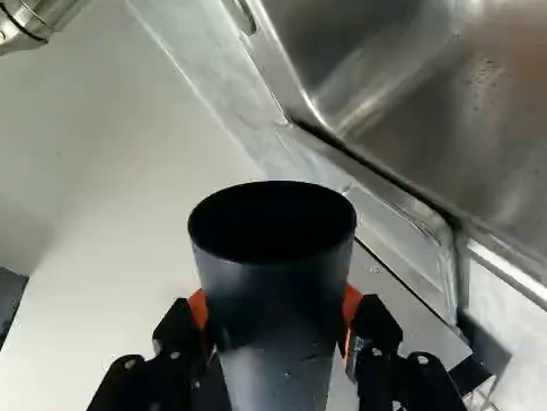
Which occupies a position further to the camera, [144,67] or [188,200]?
[188,200]

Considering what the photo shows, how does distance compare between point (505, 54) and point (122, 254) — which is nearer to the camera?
point (505, 54)

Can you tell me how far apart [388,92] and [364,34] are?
2.56 inches

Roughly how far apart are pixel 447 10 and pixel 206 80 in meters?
0.30

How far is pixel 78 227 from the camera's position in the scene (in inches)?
17.93

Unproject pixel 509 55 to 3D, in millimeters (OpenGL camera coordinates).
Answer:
(218, 138, -261)

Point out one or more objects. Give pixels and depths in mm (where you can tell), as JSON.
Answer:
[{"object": "sink", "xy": [388, 26], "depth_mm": 313}, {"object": "dark cup", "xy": [282, 374]}]

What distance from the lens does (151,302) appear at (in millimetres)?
591

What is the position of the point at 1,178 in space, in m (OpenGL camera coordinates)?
(-0.388, 0.037, -0.384)

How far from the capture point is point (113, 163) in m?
0.43

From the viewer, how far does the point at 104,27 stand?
14.13 inches

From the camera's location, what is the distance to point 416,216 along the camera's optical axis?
0.729 feet

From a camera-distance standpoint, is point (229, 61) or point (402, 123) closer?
point (402, 123)

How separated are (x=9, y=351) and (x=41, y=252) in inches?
10.72

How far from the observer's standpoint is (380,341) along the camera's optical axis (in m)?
0.12

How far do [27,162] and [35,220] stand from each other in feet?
0.32

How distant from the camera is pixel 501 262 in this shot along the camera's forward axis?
197 mm

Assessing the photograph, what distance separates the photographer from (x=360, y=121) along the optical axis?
0.33 metres
